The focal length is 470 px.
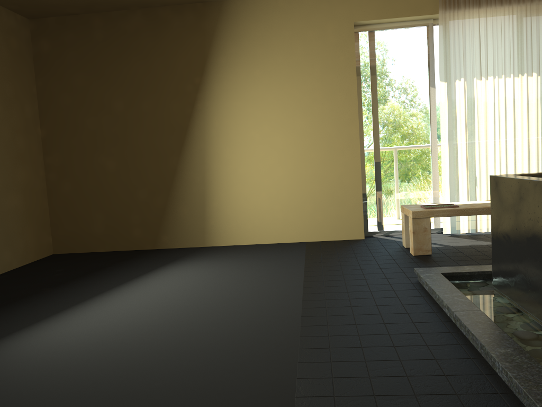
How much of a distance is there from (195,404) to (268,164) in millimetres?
3511

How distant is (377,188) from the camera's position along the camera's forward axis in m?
5.23

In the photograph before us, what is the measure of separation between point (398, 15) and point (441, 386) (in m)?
4.08

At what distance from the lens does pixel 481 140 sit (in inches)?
192

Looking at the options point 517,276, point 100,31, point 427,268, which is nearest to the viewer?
point 517,276

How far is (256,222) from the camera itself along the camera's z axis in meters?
5.22

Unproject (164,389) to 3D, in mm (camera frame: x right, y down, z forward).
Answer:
(-452, 816, 1989)

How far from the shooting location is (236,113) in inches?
202

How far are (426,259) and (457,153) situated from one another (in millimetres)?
1498

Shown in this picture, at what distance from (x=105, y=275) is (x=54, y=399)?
7.60ft

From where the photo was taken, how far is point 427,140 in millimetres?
5143

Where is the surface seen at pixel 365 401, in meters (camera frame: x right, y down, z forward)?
(0.36, 0.78, 1.78)

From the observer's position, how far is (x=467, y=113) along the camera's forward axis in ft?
16.0

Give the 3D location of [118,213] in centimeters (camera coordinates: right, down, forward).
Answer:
(-173, 20, 534)

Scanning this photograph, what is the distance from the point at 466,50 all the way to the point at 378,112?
107cm

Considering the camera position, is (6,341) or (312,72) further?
(312,72)

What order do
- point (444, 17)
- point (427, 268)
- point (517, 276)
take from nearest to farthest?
point (517, 276), point (427, 268), point (444, 17)

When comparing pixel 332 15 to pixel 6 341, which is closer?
pixel 6 341

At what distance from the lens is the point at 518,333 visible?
7.54 feet

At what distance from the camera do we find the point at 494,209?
2855 mm

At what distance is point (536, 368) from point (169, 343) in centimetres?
171

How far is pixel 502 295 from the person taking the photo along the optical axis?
2820mm

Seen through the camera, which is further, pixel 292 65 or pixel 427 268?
pixel 292 65
